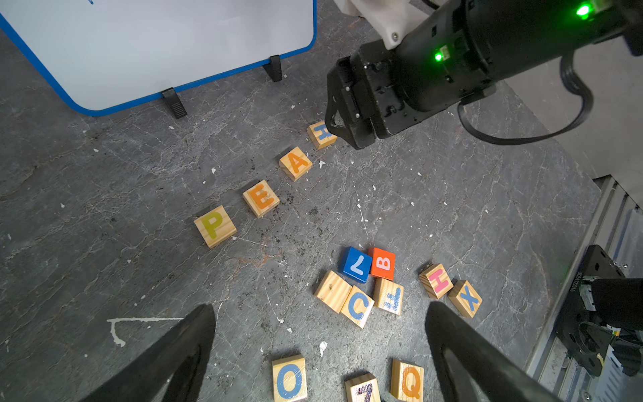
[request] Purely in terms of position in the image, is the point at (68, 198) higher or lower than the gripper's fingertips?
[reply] higher
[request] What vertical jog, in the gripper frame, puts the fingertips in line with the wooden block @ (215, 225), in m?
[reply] 0.043 down
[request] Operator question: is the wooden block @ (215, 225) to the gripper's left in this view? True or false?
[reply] true
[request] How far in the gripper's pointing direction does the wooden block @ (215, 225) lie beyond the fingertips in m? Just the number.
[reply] 0.127
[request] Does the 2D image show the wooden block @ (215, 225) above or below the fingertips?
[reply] above
